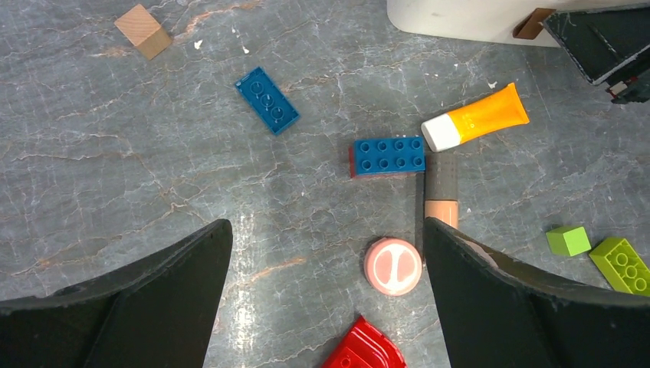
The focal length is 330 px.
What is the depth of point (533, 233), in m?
0.353
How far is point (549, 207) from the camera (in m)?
0.357
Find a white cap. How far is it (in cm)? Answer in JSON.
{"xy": [441, 134], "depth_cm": 33.0}
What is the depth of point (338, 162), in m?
0.336
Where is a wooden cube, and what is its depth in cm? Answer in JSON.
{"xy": [136, 23], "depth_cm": 29.8}
